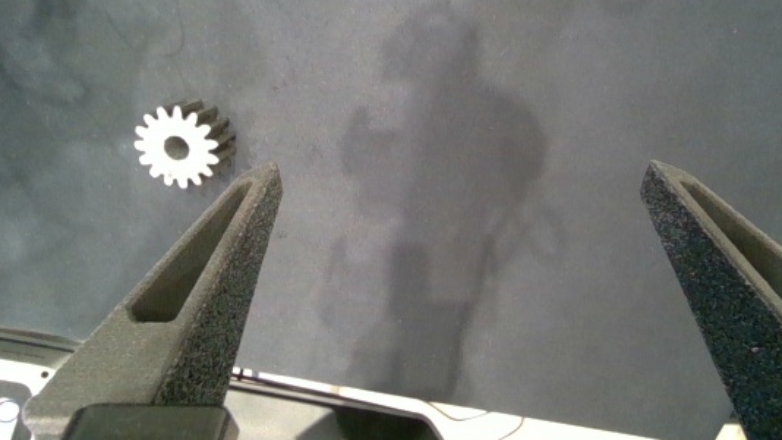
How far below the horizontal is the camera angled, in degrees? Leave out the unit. 67
